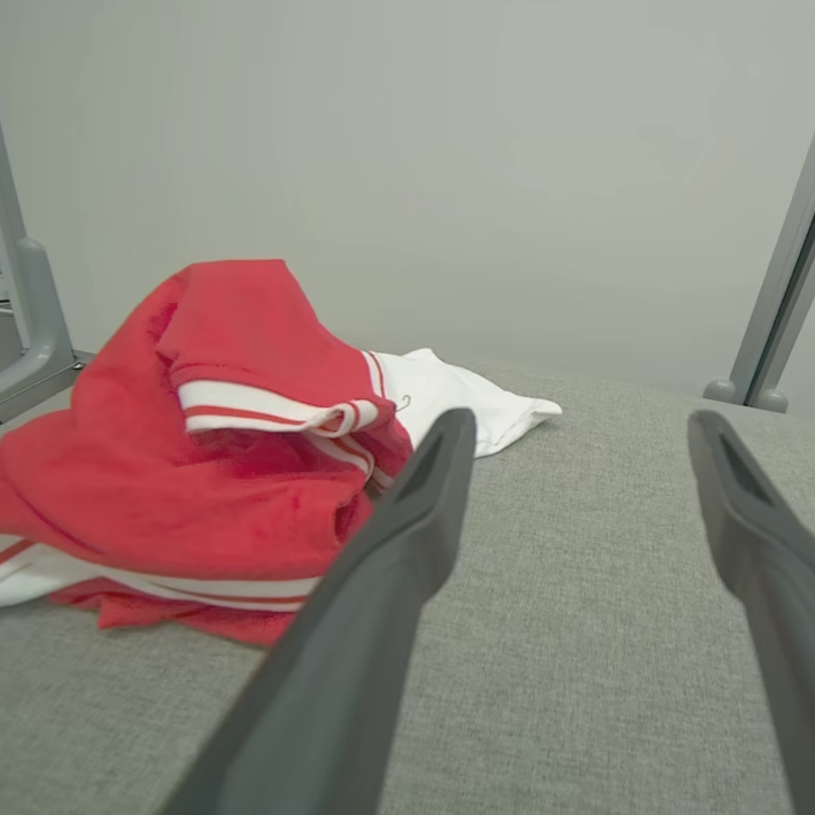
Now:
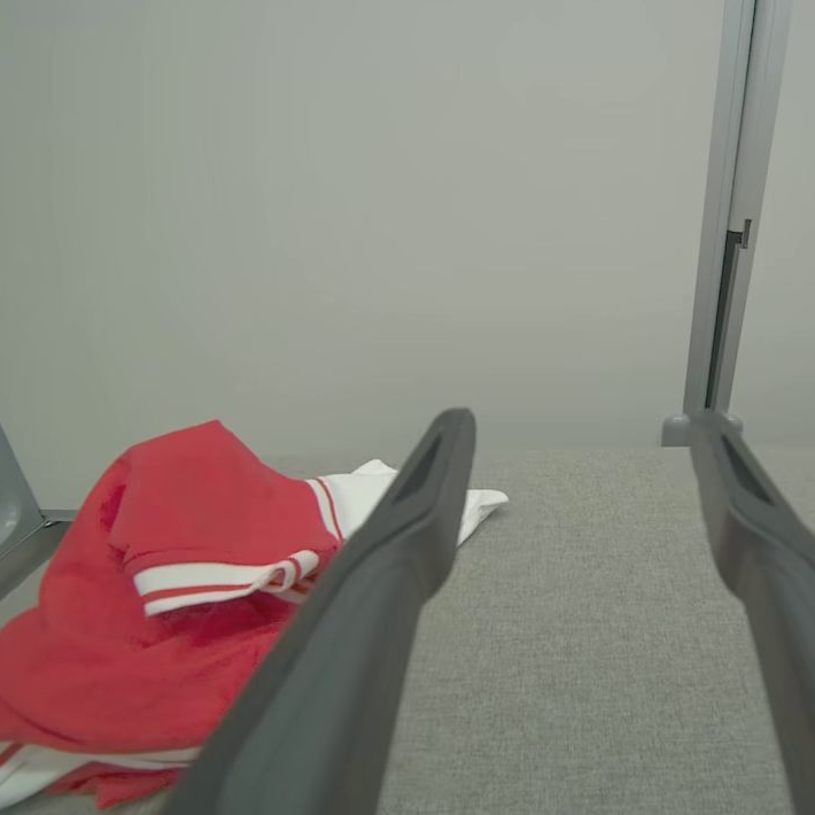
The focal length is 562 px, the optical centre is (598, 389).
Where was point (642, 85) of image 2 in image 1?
[768, 17]
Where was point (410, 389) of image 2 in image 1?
[459, 298]
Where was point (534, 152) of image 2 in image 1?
[638, 69]
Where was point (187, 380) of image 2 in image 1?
[238, 245]
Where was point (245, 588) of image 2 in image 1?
[296, 424]
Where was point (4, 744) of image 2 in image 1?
[13, 538]
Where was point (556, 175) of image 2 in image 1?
[656, 98]
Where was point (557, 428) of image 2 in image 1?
[598, 368]
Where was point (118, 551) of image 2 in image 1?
[166, 359]
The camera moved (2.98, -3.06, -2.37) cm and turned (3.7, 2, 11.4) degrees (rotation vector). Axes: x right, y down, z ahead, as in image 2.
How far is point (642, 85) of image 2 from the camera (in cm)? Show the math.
Same point in image 1: (768, 17)
Lens distortion: too large to triangulate
Depth by eye ≈ 59.9 cm
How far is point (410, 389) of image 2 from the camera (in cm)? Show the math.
Same point in image 1: (459, 298)
Lens distortion: small
Without the rotation = (459, 298) rotated by (-3.7, -2, -11.4) degrees = (427, 365)
Disparity in y = 365 - 389 = -24 px
Pixels from centre = 365 - 389 = -24 px
Depth = (focal length × move down - pixels from centre × move ahead) / disparity = (562 × (-3.06) - (-24) × (-2.37)) / (-24) = (-1719.72 - 56.88) / (-24) = -1776.6 / (-24) = 74.0 cm
